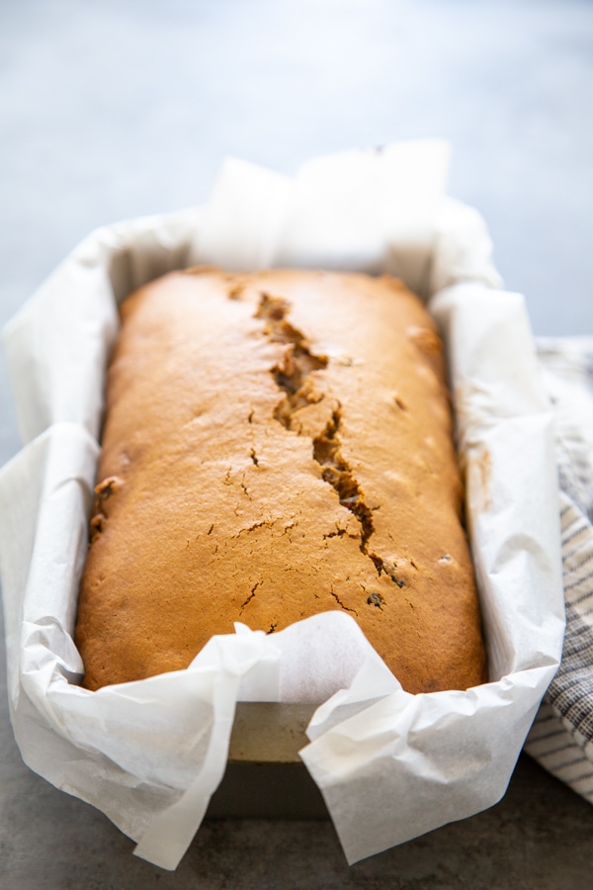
**Question:** open gripper how much for the golden brown crust? Report lengths in cm. Number only.
**Answer:** 11.3

**Question:** If I'm looking through this camera, how far away is the golden brown crust? Report lengths in cm. Number only.
**Answer:** 38.6

